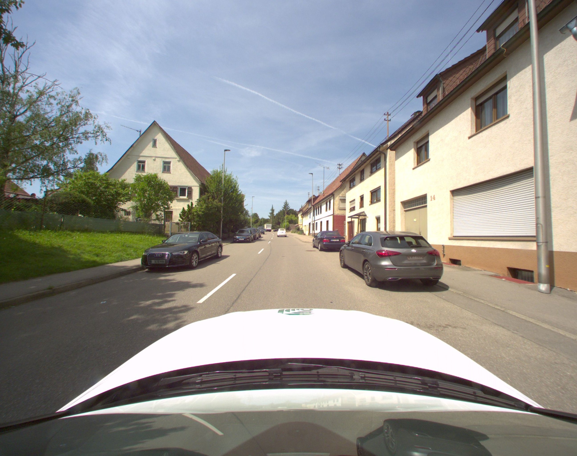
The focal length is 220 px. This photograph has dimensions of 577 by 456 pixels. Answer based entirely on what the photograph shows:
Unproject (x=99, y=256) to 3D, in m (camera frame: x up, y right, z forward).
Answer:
(-1.20, -7.97, 8.93)

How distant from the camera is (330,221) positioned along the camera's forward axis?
83.8 feet

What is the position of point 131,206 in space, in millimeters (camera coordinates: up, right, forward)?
(1960, -15934, 21289)

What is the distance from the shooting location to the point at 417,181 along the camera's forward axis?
1092cm

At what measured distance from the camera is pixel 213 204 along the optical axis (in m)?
21.7

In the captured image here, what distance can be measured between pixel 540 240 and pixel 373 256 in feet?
12.0

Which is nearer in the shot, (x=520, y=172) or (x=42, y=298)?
(x=42, y=298)

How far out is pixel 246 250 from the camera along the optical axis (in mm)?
14813

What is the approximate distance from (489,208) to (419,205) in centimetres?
402

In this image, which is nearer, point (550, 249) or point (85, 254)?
point (550, 249)

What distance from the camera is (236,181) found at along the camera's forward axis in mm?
26892

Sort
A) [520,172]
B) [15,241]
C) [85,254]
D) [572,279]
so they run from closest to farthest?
[572,279] < [520,172] < [15,241] < [85,254]

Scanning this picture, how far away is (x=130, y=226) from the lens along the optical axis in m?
13.0

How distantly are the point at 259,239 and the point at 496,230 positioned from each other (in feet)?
83.0

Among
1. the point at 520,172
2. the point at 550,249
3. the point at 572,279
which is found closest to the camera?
the point at 572,279

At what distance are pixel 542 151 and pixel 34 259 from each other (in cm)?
1501

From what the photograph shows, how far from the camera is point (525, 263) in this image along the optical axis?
586 cm

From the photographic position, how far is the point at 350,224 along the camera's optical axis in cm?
2236

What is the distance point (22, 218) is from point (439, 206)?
16825 millimetres

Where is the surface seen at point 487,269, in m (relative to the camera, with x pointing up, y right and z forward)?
(-1.36, 6.26, 6.94)

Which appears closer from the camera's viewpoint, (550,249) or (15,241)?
(550,249)

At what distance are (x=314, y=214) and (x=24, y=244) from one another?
31.7m

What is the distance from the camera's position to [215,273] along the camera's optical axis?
291 inches
